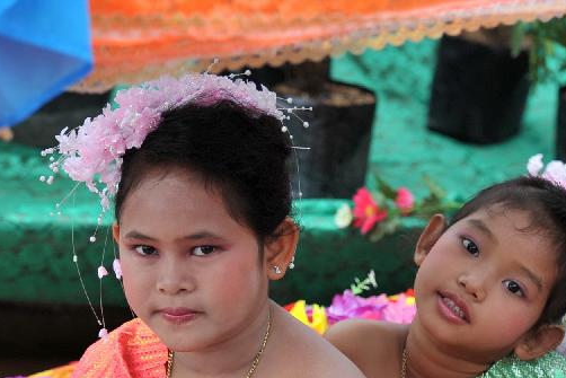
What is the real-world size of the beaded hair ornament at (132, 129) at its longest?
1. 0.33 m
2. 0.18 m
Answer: 2.
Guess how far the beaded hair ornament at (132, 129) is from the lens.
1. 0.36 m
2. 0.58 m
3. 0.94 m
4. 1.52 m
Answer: 4.
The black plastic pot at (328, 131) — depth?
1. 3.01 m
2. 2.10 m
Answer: 1.
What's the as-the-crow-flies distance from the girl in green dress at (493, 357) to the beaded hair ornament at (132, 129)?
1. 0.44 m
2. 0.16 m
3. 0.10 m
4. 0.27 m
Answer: 1.
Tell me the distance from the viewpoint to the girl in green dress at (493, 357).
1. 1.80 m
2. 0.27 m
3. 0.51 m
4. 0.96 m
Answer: 1.
